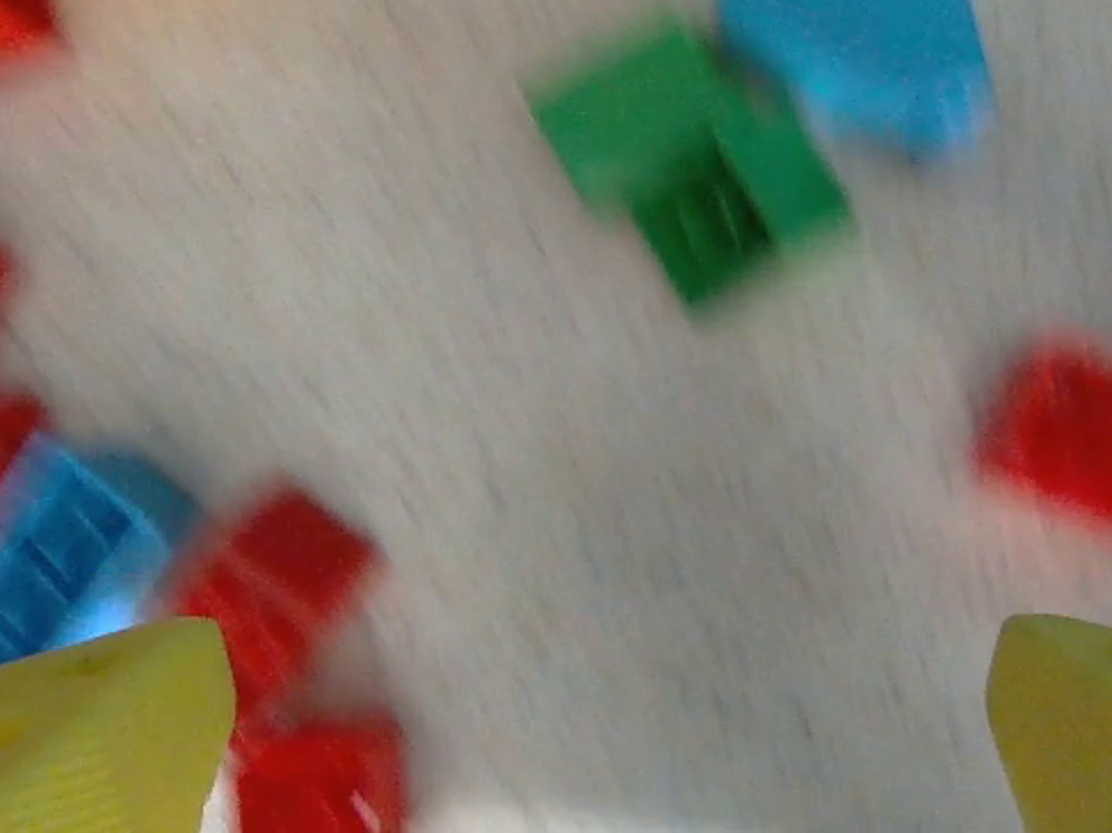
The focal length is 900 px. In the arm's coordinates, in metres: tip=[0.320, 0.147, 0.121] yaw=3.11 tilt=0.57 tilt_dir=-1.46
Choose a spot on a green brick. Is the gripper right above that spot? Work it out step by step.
Green brick: pixel (695, 163)
Going straight down, the gripper lands at: (651, 532)
Gap right in the image ~ 0.011 m
Gap up in the image ~ 0.079 m
Image right, in the arm's axes = (cos(yaw), sin(yaw)) = (cos(3.11), sin(3.11)) = (-1.000, 0.032)
Image up, in the arm's axes = (-sin(yaw), cos(yaw)) = (-0.032, -1.000)
Move = gap right * image right + gap up * image up = 0.011 * (-1.000, 0.032) + 0.079 * (-0.032, -1.000) = (-0.014, -0.079) m
New position = tip + move = (0.320, 0.147) + (-0.014, -0.079) = (0.306, 0.068) m
Length of the move = sqrt((-0.014)**2 + (-0.079)**2) = 0.080 m
Lined up (within 0.02 m)? 0.080 >= 0.02, so no
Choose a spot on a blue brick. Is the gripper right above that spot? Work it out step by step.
Blue brick: pixel (866, 28)
Going straight down, the gripper lands at: (651, 532)
Gap right in the image ~ 0.045 m
Gap up in the image ~ 0.100 m
Image right, in the arm's axes = (cos(yaw), sin(yaw)) = (cos(3.11), sin(3.11)) = (-1.000, 0.032)
Image up, in the arm's axes = (-sin(yaw), cos(yaw)) = (-0.032, -1.000)
Move = gap right * image right + gap up * image up = 0.045 * (-1.000, 0.032) + 0.100 * (-0.032, -1.000) = (-0.048, -0.099) m
New position = tip + move = (0.320, 0.147) + (-0.048, -0.099) = (0.272, 0.048) m
Length of the move = sqrt((-0.048)**2 + (-0.099)**2) = 0.110 m
Lined up (within 0.02 m)? 0.110 >= 0.02, so no
